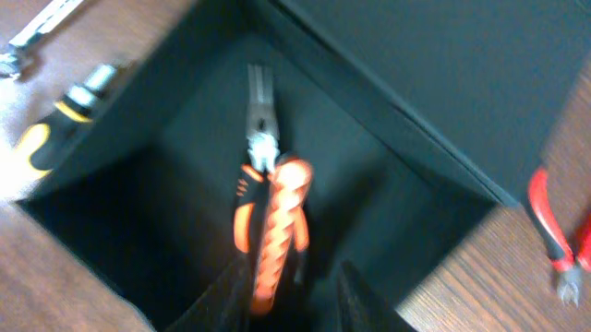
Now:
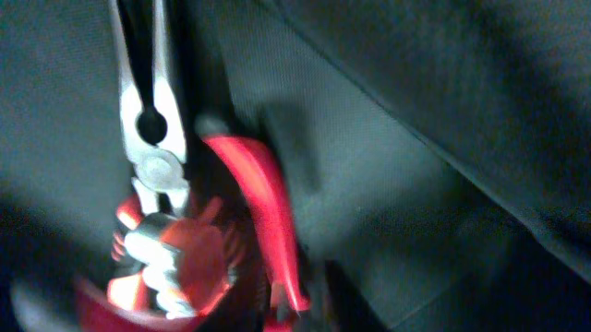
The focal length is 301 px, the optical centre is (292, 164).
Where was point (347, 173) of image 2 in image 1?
[347, 156]
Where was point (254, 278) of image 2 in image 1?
on the gripper
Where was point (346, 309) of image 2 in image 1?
on the gripper
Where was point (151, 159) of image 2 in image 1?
[258, 140]
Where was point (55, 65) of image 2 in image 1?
[222, 100]
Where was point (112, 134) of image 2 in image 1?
[238, 131]
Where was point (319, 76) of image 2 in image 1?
[336, 111]
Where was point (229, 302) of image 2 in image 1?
on the gripper
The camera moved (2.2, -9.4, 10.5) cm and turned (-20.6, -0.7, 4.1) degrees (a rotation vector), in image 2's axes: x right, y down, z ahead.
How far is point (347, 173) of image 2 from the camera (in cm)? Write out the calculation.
In image 1: (347, 156)
Lens distortion: small
With the camera's turn undone = (347, 156) rotated by (20.6, 0.7, -4.1) degrees = (351, 37)
Disparity in y = 37 - 173 = -136 px
Pixels from centre = 37 - 164 = -127 px
Depth = (focal length * move down - pixels from centre * move ahead) / disparity = (301 * (-9.4) - (-127) * 10.5) / (-136) = (-2829.4 - (-1333.5)) / (-136) = -1495.9 / (-136) = 11.0 cm
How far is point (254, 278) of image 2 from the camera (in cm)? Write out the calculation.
In image 1: it moves with the camera, so can't triangulate
Depth by eye: about 7.7 cm
